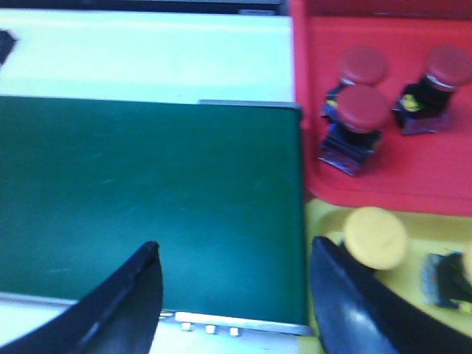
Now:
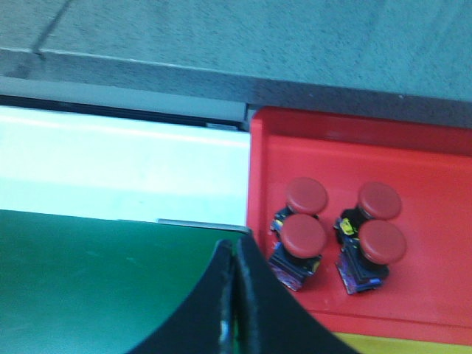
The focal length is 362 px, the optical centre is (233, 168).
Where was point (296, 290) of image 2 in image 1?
[354, 175]
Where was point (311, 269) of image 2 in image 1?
[371, 148]
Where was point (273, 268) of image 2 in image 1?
[327, 152]
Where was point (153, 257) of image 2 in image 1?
[197, 138]
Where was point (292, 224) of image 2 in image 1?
[350, 96]
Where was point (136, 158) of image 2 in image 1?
[167, 53]
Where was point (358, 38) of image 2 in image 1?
out of view
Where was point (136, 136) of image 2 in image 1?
[164, 30]
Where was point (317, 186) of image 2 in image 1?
[377, 53]
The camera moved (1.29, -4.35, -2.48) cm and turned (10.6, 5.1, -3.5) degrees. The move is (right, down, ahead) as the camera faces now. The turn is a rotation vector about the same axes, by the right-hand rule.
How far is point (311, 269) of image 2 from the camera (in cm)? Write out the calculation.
In image 1: (371, 148)
Lens distortion: small
Corrected for the turn = (371, 148) rotated by (-10.6, -5.1, 3.5) degrees = (335, 222)
Shift in y = 222 - 269 = -47 px
Pixels from centre = 222 - 168 = 54 px
Depth = (focal length * move down - pixels from centre * move ahead) / shift = (362 * (-4.35) - 54 * (-2.48)) / (-47) = (-1574.7 - (-133.92)) / (-47) = -1440.78 / (-47) = 30.7 cm
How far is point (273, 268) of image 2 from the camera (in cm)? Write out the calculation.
In image 1: (327, 152)
Lens distortion: small
Corrected for the turn = (327, 152) rotated by (-10.6, -5.1, 3.5) degrees = (293, 224)
Shift in y = 224 - 268 = -44 px
Pixels from centre = 224 - 168 = 56 px
Depth = (focal length * move down - pixels from centre * move ahead) / shift = (362 * (-4.35) - 56 * (-2.48)) / (-44) = (-1574.7 - (-138.88)) / (-44) = -1435.82 / (-44) = 32.6 cm
